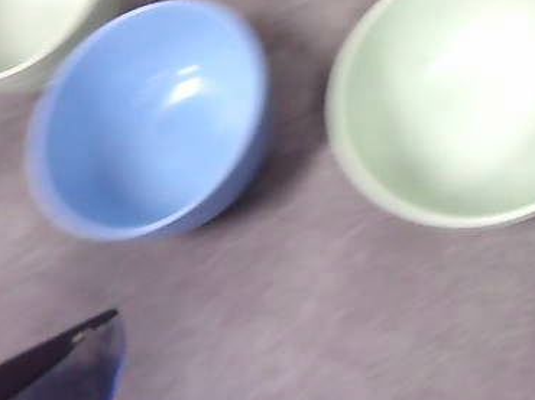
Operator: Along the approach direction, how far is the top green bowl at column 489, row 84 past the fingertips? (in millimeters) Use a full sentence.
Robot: Measured along the approach axis, the fingertips are short of the top green bowl at column 489, row 84 by 230 millimeters.
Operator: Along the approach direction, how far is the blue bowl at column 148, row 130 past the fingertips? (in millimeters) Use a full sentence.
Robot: Measured along the approach axis, the fingertips are short of the blue bowl at column 148, row 130 by 277 millimeters.
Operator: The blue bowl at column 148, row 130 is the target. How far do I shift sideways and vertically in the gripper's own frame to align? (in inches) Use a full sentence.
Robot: To center the blue bowl at column 148, row 130 on the tool axis, the gripper moves 5.0 inches left and 1.3 inches down.
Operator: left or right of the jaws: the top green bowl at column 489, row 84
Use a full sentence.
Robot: In the photo, the top green bowl at column 489, row 84 is found to the right of the gripper.
